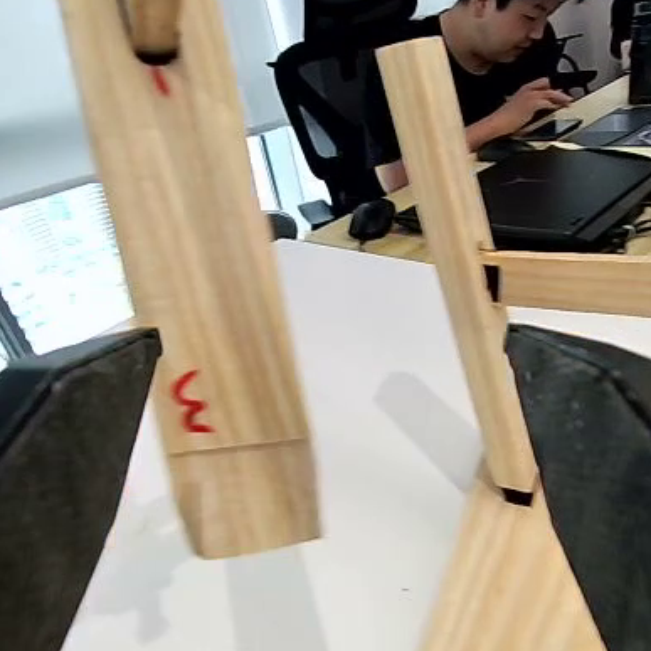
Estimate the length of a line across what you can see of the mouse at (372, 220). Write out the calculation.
Actual size ≈ 5.8 cm
Edge pixels: (350, 220), (392, 220)
Apparent size = 392 - 350 = 42 px
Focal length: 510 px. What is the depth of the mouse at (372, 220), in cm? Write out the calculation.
Distance = focal length · actual size / apparent size = 510 · 5.8 / 42 = 70.4 cm
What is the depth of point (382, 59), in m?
0.217
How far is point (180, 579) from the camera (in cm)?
27.9
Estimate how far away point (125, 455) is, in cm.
8.6
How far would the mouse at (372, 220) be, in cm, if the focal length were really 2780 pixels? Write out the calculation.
Distance = focal length · actual size / apparent size = 2780 · 5.8 / 42 = 383.9 cm
